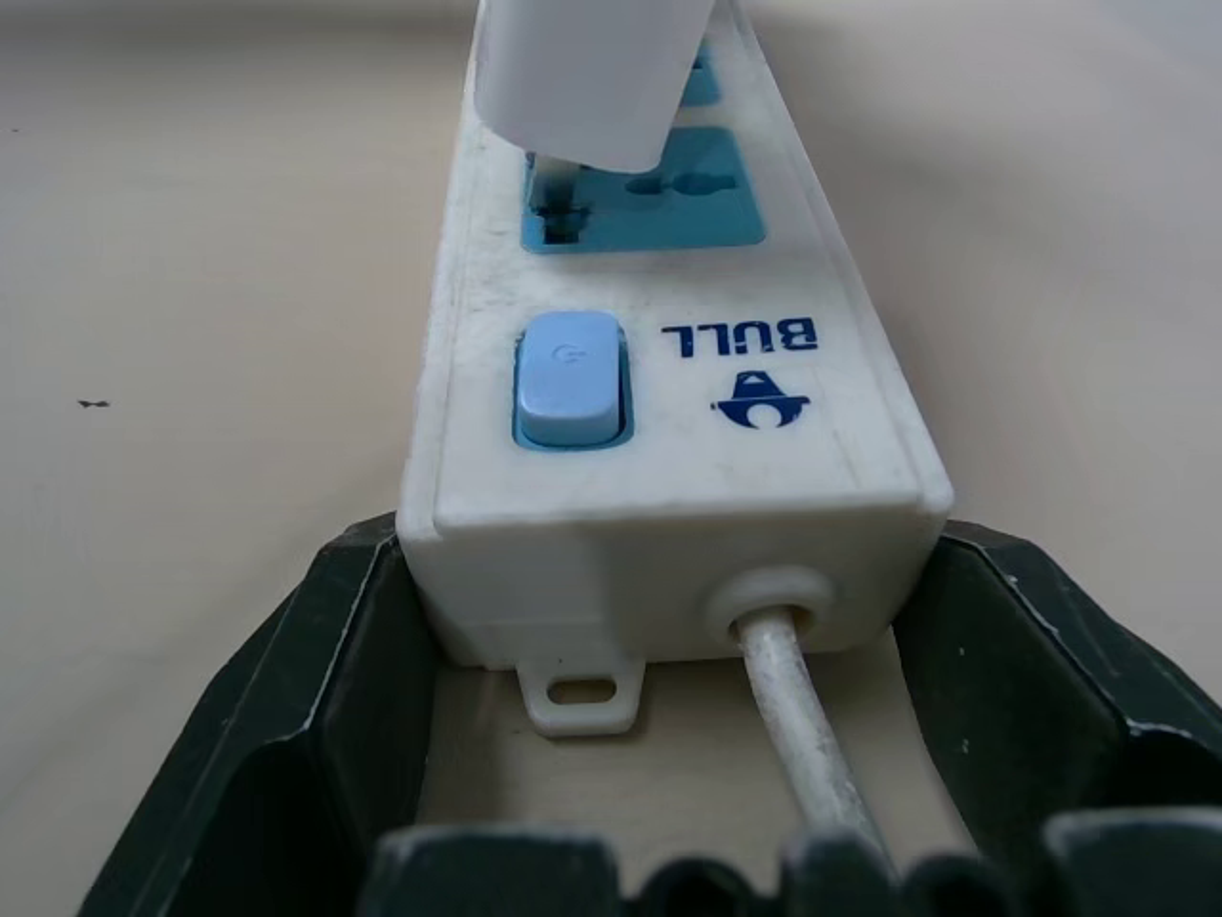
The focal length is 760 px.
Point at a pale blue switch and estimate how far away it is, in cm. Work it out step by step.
Pixel: (569, 348)
Edge pixels: (518, 379), (619, 379)
Size in pixels = 619 - 518 = 101 px
Actual size ≈ 1.1 cm
Depth = focal length × actual size / size in pixels = 760 × 1.1 / 101 = 8.3 cm
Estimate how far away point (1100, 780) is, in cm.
6.1
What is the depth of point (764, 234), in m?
0.099
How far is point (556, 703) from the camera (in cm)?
9.0
